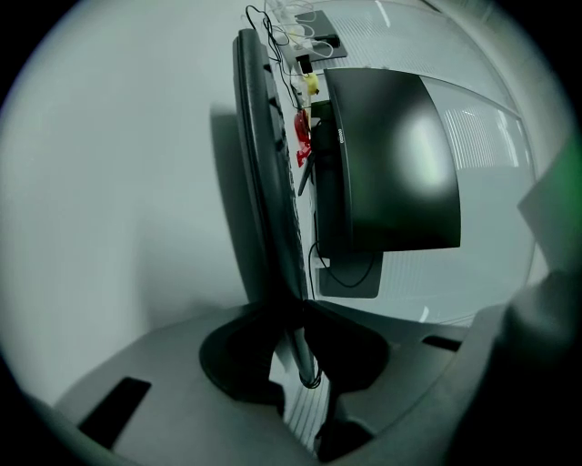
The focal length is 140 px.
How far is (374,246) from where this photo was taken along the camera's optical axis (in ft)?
1.034

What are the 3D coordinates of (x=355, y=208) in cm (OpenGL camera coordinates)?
(16.0, 5.9, -32.0)

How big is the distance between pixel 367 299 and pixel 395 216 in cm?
43.2

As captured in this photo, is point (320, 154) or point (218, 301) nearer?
point (218, 301)

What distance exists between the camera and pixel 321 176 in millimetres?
468

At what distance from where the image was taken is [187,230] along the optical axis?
74 mm

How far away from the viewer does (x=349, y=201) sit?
0.321 metres

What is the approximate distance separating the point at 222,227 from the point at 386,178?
37.4 cm

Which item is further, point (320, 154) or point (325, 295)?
point (325, 295)

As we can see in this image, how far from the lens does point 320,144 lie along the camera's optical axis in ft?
1.344

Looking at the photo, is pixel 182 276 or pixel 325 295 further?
pixel 325 295

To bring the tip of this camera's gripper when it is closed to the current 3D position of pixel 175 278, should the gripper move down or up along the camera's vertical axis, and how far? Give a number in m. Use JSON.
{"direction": "up", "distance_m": 0.027}

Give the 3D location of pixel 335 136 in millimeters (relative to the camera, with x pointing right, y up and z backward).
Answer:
(142, 308, -378)

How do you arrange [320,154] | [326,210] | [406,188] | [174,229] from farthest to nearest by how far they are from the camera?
1. [326,210]
2. [320,154]
3. [406,188]
4. [174,229]

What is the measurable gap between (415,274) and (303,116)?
0.720 metres

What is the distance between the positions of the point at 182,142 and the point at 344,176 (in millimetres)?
338

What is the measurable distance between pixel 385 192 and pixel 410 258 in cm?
37.6

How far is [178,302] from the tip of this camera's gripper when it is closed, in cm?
8.9

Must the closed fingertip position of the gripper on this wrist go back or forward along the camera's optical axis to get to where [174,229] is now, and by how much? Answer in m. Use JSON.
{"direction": "back", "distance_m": 0.044}

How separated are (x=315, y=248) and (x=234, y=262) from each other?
16.68 inches

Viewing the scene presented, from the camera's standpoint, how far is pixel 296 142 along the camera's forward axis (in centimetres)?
31.2

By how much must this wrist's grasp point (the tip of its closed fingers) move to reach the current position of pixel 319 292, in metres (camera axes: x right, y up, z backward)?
(0.111, -0.195, -0.424)

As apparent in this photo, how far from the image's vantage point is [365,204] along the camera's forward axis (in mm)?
313

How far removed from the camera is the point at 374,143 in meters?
0.290

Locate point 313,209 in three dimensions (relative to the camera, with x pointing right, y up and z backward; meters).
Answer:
(0.079, 0.081, -0.477)

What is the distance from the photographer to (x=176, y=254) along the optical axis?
6.7 cm

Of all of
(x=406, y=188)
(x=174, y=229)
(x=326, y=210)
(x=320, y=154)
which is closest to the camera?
(x=174, y=229)
